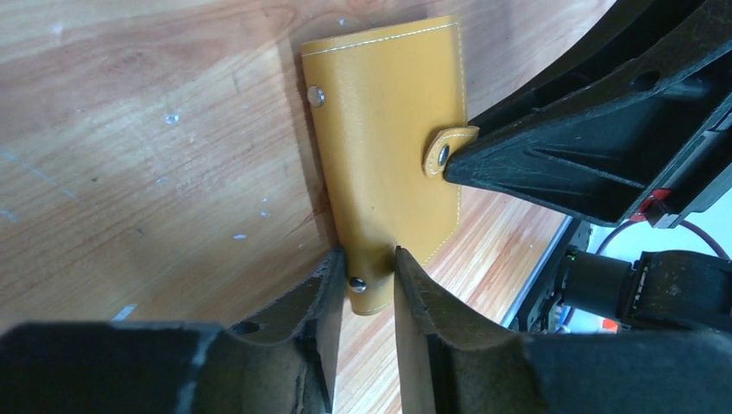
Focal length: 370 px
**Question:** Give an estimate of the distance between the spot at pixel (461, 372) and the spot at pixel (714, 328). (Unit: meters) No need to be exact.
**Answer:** The actual distance between the spot at pixel (461, 372) and the spot at pixel (714, 328) is close to 0.37 m.

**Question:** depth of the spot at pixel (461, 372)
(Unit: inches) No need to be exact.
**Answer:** The spot at pixel (461, 372) has a depth from the camera of 2 in.

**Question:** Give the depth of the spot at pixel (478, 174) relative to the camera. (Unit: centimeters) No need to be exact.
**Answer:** The spot at pixel (478, 174) lies at roughly 17 cm from the camera.

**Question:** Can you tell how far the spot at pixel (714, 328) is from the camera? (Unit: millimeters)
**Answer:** Seen from the camera, the spot at pixel (714, 328) lies at a depth of 293 mm.

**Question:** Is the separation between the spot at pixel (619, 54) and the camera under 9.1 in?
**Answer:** yes

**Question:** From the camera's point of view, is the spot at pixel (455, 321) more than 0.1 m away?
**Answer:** no

